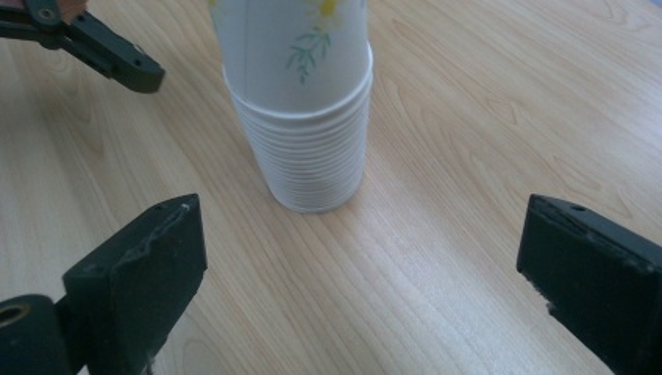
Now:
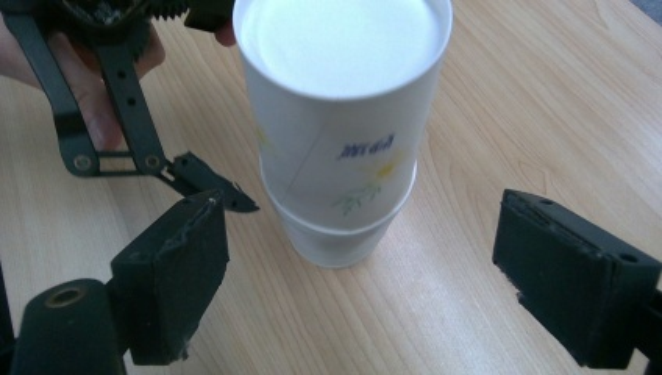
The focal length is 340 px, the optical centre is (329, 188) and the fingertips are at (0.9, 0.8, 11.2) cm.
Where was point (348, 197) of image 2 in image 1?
[299, 50]
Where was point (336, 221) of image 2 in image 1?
[296, 98]
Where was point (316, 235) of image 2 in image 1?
[279, 132]
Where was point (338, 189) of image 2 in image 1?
[286, 39]
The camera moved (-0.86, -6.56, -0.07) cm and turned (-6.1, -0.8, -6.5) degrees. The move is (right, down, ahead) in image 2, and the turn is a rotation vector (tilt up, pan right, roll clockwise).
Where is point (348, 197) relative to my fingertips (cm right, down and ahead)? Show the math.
In image 1: (299, 50)
Lens distortion: small
Without the rotation = (299, 50) rotated by (6.1, 0.8, 6.5) degrees = (321, 4)
Parallax in y = 4 - 197 = -193 px
Pixels from centre = 4 - 188 = -184 px
Depth = (focal length * move down - pixels from centre * move ahead) / parallax = (340 * (-6.56) - (-184) * (-0.07)) / (-193) = (-2230.4 - 12.88) / (-193) = -2243.28 / (-193) = 11.6 cm
Right of the camera = (x - centre x) * depth / focal length = (348 - 329) * 11.6 / 340 = 0.6 cm
Down from the camera = (y - centre y) * depth / focal length = (197 - 188) * 11.6 / 340 = 0.3 cm
From the fingertips = (right, down, depth) - fingertips = (0.6, 0.3, 11.6) - (0.9, 0.8, 11.2) = (-0.3, -0.5, 0.4) cm
Would the fingertips close on that exact spot? maybe
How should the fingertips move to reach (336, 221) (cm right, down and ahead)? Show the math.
In image 1: (296, 98)
Lens distortion: small
Without the rotation = (296, 98) rotated by (6.1, 0.8, 6.5) degrees = (313, 55)
Parallax in y = 55 - 221 = -166 px
Pixels from centre = 55 - 188 = -133 px
Depth = (focal length * move down - pixels from centre * move ahead) / parallax = (340 * (-6.56) - (-133) * (-0.07)) / (-166) = (-2230.4 - 9.31) / (-166) = -2239.71 / (-166) = 13.5 cm
Right of the camera = (x - centre x) * depth / focal length = (336 - 329) * 13.5 / 340 = 0.3 cm
Down from the camera = (y - centre y) * depth / focal length = (221 - 188) * 13.5 / 340 = 1.3 cm
From the fingertips = (right, down, depth) - fingertips = (0.3, 1.3, 13.5) - (0.9, 0.8, 11.2) = (-0.6, 0.5, 2.3) cm
Would the fingertips close on that exact spot? no
